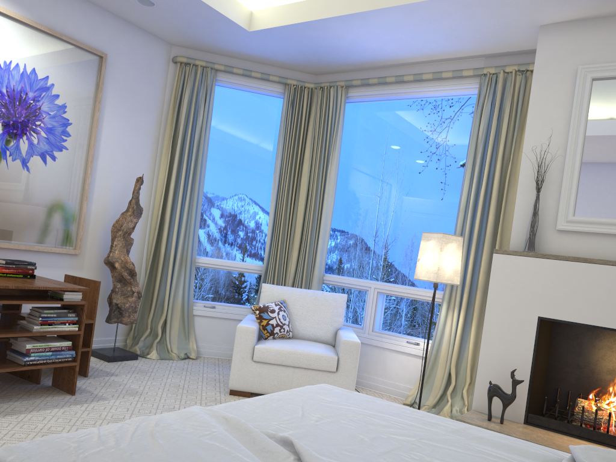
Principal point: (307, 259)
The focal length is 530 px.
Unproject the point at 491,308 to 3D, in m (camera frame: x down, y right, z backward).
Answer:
(0.29, 1.08, -3.13)

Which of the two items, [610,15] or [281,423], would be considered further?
[610,15]

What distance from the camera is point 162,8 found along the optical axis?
3666 mm

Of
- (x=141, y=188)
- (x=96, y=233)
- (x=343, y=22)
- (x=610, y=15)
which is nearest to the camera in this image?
(x=610, y=15)

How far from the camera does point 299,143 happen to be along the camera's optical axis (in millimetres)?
4518

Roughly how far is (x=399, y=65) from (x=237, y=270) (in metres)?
2.10

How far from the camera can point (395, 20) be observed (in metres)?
3.39

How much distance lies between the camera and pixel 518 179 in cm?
320

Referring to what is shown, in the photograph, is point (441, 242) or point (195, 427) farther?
point (441, 242)

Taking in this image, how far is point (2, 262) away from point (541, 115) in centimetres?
319

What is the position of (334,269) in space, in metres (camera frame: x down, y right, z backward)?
(0.08, 0.22, -4.43)

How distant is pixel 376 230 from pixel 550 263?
4.98 ft

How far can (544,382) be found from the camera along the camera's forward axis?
3.33 meters

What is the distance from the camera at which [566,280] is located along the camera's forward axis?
9.57 ft

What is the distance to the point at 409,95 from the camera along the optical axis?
4102 mm

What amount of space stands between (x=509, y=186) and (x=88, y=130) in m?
2.95

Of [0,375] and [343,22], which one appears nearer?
[0,375]

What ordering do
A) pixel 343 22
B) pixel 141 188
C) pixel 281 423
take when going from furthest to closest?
1. pixel 141 188
2. pixel 343 22
3. pixel 281 423

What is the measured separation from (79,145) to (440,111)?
264 cm

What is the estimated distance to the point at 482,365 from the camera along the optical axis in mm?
3137

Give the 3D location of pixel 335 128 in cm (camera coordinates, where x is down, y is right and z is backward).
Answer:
(-107, 23, -436)

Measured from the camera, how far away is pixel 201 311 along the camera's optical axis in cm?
443

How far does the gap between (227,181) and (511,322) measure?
2583 millimetres
